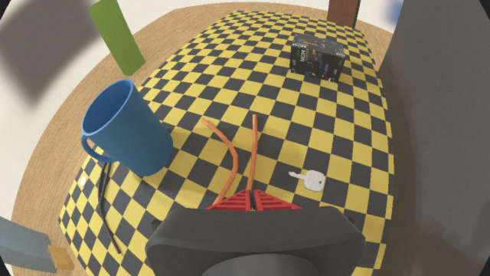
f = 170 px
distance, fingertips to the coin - 338 mm
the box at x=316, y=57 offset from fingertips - right 123 mm, then up 178 mm, then forward 131 mm
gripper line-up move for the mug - left 132 mm, then up 57 mm
